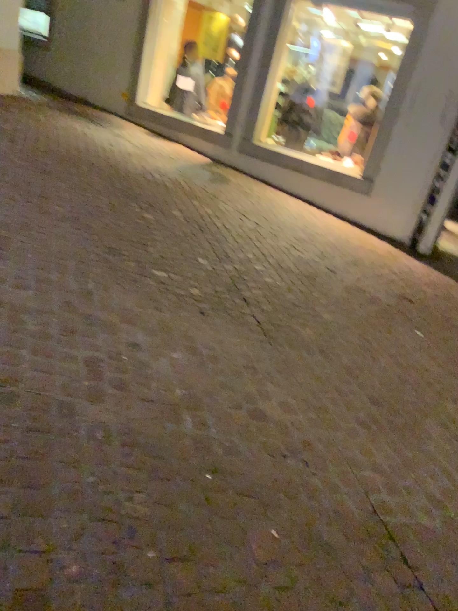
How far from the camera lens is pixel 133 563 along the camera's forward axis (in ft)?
4.68

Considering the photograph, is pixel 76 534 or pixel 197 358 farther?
pixel 197 358

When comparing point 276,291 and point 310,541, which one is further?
point 276,291

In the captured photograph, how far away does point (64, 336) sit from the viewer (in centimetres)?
230

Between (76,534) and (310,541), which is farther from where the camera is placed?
(310,541)

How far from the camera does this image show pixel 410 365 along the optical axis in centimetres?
350

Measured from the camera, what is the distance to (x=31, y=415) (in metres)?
1.80

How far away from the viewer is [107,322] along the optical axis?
8.36 feet

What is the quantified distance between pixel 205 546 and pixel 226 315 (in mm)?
1721

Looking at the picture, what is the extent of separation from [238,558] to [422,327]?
3199 millimetres

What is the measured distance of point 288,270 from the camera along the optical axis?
4.40 meters

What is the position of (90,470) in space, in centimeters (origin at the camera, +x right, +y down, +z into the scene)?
(-46, 57, 167)

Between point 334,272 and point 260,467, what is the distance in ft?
10.1

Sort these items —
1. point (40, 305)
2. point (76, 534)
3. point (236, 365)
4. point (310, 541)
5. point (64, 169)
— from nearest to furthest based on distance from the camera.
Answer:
point (76, 534)
point (310, 541)
point (40, 305)
point (236, 365)
point (64, 169)

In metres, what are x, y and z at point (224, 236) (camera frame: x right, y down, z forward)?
(-0.04, -0.57, 4.62)

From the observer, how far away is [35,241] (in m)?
3.10

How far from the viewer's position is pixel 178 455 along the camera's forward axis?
6.17ft

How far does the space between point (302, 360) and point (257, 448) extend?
0.98m

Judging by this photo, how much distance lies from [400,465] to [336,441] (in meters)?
0.32

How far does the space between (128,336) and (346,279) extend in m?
2.78

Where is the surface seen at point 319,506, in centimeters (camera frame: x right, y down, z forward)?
(35, 78, 191)

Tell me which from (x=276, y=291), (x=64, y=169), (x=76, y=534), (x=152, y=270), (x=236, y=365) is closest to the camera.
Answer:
(x=76, y=534)

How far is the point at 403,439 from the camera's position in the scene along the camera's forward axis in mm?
2588
